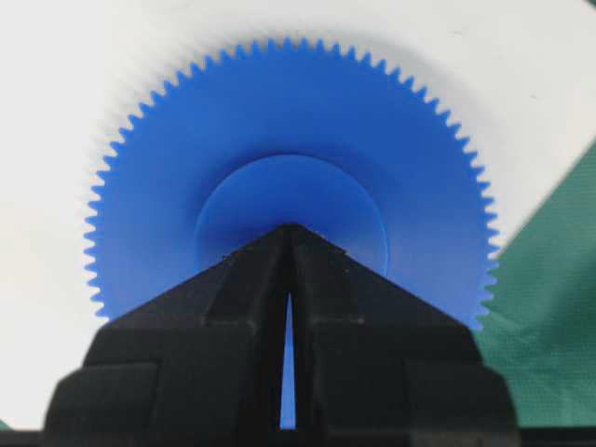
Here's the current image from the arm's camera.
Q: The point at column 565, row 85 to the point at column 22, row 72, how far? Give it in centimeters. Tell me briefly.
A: 16.2 centimeters
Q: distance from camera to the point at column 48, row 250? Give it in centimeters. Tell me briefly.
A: Close to 19.4 centimeters.
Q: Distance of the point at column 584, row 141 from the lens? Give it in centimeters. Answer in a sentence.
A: The camera is 17.9 centimeters from the point at column 584, row 141.
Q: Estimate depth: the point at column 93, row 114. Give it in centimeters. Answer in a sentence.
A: I'd say 18.4 centimeters.
